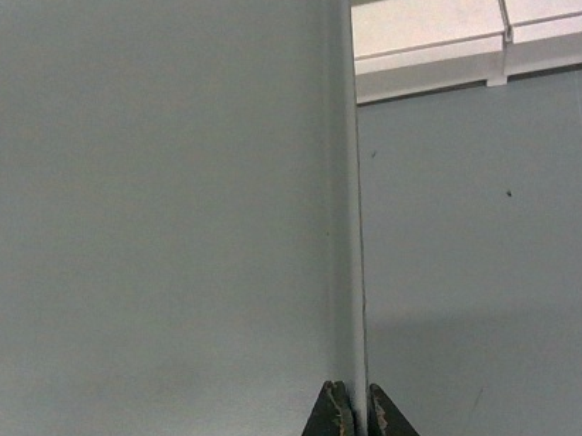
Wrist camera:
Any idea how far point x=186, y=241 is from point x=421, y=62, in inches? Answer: Approximately 40.8 in
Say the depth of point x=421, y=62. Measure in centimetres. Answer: Approximately 108.6 cm
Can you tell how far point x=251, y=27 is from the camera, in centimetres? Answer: Approximately 15.6 cm
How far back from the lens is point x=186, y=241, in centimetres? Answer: Approximately 13.0 cm
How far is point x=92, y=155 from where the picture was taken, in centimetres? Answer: Approximately 15.2 cm
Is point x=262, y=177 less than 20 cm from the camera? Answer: Yes
